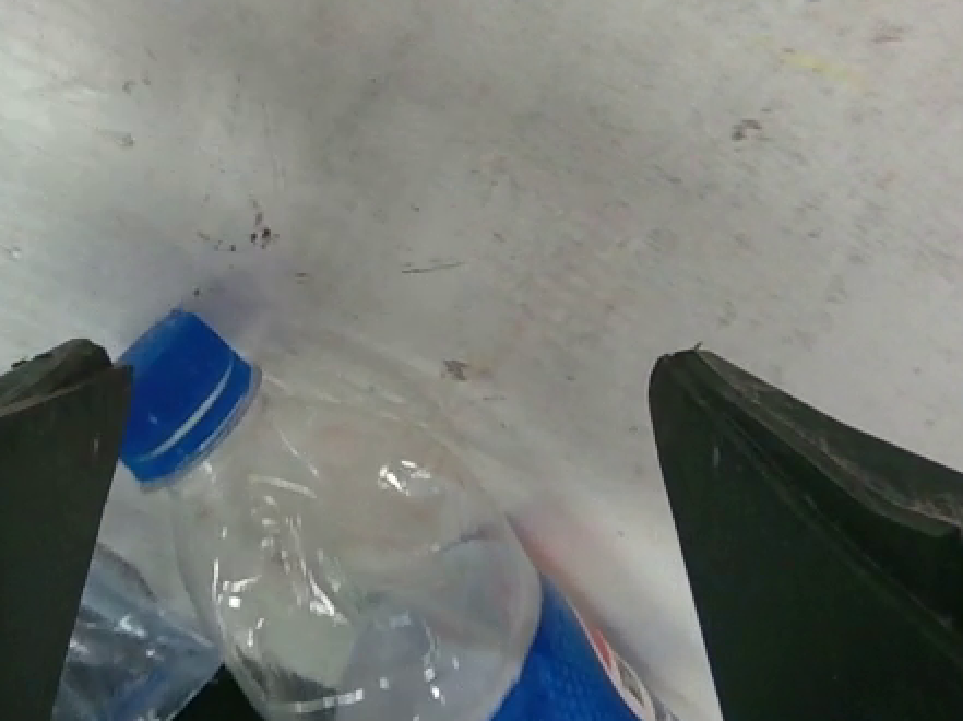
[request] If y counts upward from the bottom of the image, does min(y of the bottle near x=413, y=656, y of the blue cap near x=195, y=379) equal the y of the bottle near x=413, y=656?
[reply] Yes
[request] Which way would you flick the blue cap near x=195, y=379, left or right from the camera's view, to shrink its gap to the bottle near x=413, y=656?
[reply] Right
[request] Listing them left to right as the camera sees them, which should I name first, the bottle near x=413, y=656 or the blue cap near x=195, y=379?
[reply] The blue cap
